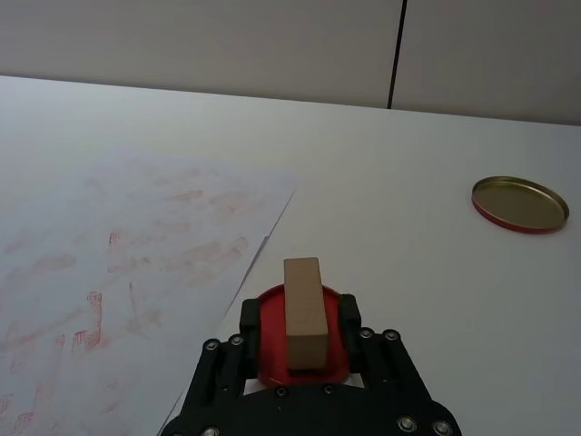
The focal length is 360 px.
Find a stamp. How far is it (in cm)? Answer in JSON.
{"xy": [304, 313], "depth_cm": 16.0}
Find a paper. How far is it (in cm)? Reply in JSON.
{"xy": [119, 273], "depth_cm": 24.2}
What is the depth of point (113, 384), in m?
0.184
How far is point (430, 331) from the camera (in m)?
0.204
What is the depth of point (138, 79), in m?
0.483
